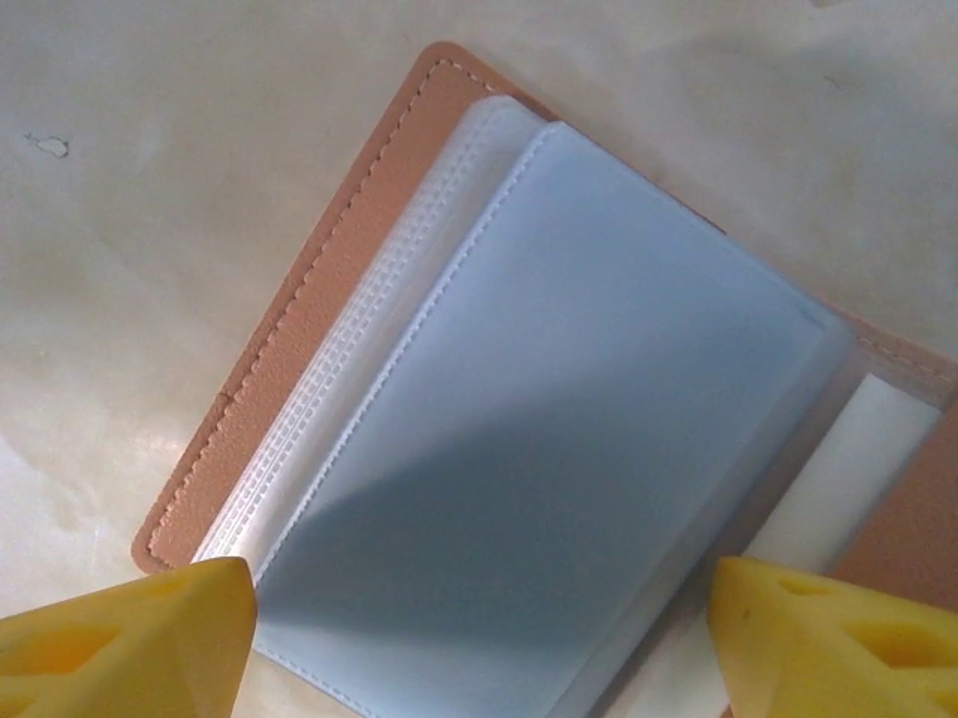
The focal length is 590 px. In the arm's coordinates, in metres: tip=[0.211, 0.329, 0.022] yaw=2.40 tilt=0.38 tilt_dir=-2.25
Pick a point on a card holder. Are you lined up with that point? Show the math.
Card holder: pixel (554, 421)
Going straight down, the gripper lands at: (483, 587)
Error right in the image ≈ 0.011 m
Error up in the image ≈ 0.026 m
Image right, in the arm's axes = (cos(yaw), sin(yaw)) = (cos(2.40), sin(2.40)) = (-0.737, 0.675)
Image up, in the arm's axes = (-sin(yaw), cos(yaw)) = (-0.675, -0.737)
Move = error right · image right + error up · image up = 0.011 · (-0.737, 0.675) + 0.026 · (-0.675, -0.737) = (-0.026, -0.012) m
New position = tip + move = (0.211, 0.329) + (-0.026, -0.012) = (0.185, 0.317) m
Length of the move = √((-0.026)² + (-0.012)²) = 0.029 m
Lined up (within 0.02 m)? 0.029 ≥ 0.02, so no
